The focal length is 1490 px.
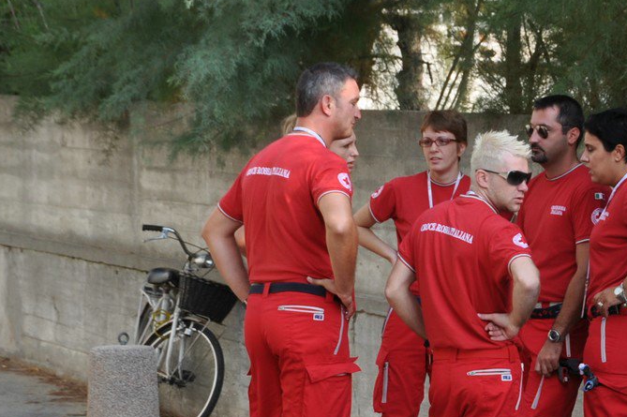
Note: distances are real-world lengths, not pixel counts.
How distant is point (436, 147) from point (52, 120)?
6.66 m

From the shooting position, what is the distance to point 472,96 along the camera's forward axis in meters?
9.50

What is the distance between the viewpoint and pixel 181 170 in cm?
1168

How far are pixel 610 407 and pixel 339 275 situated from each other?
137cm

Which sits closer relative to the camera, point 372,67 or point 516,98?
point 516,98

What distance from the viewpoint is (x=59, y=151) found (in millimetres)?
13559

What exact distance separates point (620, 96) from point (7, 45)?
28.1 ft

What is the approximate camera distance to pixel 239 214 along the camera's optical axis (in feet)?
23.3

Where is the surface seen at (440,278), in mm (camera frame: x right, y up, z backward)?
(530, -295, -6263)

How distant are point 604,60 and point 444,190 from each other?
1124 millimetres

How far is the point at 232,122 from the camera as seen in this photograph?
407 inches

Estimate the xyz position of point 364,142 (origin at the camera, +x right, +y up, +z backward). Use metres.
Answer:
(0.33, 0.43, -9.76)

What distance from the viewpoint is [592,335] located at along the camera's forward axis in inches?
265

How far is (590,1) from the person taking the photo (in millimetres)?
7448

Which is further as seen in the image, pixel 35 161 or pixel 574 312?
pixel 35 161

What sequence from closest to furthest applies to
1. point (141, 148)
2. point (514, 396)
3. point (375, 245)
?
1. point (514, 396)
2. point (375, 245)
3. point (141, 148)

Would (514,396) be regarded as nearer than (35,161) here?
Yes

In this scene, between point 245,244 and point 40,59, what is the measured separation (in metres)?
7.39

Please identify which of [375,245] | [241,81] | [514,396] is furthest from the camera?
[241,81]

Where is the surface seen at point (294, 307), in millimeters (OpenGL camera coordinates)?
(-81, -436, -6592)

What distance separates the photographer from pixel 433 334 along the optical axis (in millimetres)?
6319

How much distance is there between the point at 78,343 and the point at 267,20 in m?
4.63

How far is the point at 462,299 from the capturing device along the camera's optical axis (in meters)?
6.19
